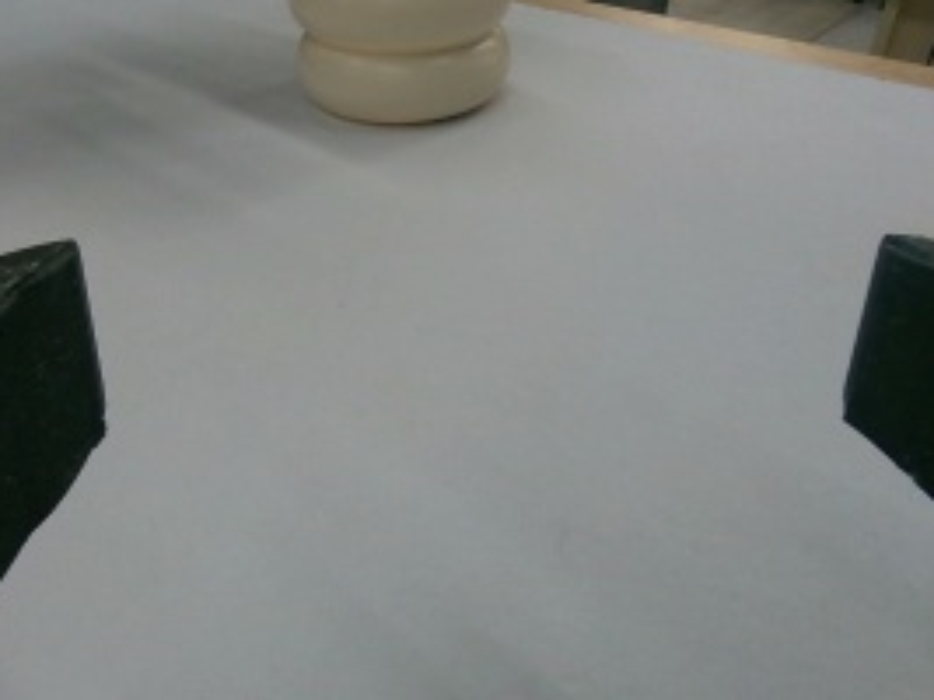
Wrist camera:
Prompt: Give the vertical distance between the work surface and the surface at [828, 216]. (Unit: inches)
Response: 0.0

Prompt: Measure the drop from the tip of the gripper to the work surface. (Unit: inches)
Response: 2.8

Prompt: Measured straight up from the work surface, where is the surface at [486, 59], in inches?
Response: 1.0

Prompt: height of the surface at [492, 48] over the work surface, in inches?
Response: 1.1

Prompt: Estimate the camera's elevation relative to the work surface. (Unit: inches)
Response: 5.6

